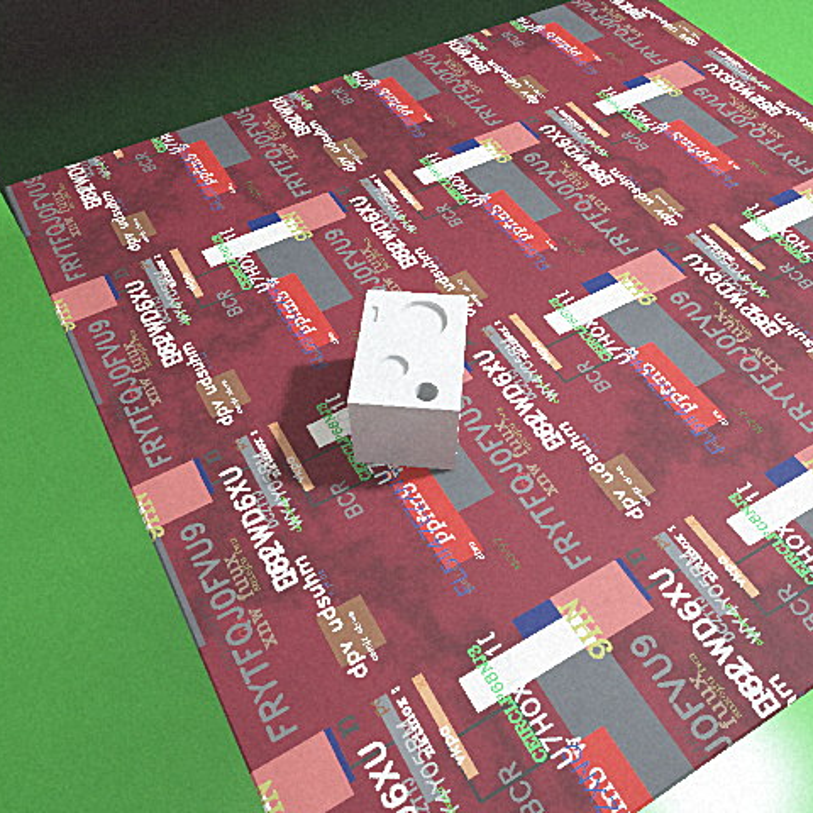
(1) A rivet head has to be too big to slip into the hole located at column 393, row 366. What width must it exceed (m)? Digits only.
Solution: 0.02
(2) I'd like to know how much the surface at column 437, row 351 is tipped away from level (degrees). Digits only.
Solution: 0
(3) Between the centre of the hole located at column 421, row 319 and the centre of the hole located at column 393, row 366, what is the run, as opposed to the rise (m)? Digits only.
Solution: 0.05
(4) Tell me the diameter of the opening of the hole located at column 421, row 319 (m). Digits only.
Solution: 0.04
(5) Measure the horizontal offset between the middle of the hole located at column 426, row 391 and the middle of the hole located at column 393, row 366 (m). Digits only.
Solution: 0.03
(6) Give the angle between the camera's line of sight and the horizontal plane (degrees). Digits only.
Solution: 55
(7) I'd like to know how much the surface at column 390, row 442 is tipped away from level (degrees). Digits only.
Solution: 90
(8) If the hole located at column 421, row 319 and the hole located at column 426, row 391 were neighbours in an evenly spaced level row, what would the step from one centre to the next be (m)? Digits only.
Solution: 0.06
